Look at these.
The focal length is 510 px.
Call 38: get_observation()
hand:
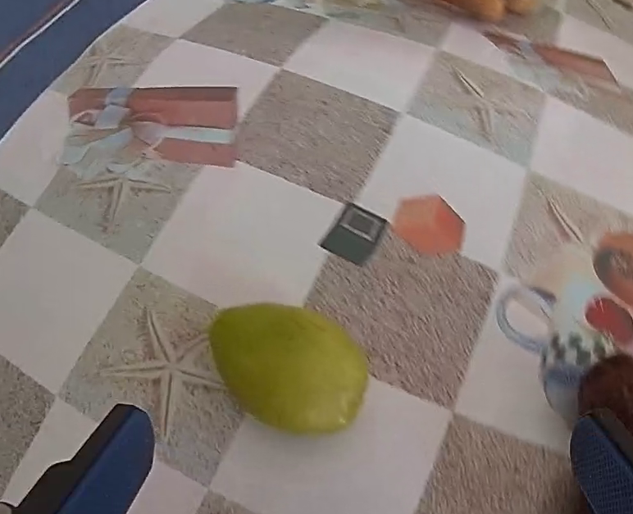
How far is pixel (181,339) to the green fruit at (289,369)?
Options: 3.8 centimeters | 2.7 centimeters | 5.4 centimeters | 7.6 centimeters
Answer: 5.4 centimeters
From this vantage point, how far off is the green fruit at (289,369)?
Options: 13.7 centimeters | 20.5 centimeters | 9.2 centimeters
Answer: 13.7 centimeters
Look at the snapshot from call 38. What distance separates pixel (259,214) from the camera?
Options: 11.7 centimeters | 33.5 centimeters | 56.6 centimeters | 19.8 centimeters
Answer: 19.8 centimeters
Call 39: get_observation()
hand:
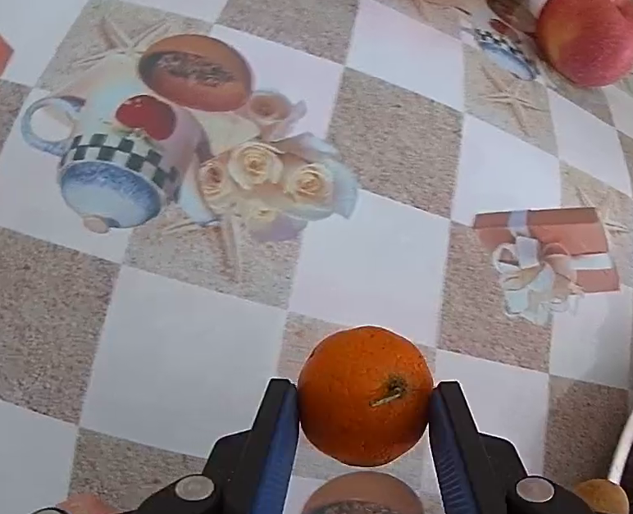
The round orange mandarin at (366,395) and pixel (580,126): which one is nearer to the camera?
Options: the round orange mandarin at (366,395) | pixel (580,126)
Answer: the round orange mandarin at (366,395)
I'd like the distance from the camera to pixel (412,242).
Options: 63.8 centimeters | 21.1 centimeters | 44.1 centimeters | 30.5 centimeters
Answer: 21.1 centimeters
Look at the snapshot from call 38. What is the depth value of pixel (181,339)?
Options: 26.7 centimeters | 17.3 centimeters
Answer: 17.3 centimeters
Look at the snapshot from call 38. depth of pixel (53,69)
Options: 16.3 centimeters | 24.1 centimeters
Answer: 24.1 centimeters
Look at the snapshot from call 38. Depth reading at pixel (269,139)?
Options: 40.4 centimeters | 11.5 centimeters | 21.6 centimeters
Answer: 21.6 centimeters
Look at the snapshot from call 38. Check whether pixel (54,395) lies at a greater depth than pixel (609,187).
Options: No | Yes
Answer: No
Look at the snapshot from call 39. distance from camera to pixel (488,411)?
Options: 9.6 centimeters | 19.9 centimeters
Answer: 19.9 centimeters
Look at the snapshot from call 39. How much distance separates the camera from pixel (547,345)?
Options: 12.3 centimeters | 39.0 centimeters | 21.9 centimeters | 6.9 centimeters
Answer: 21.9 centimeters
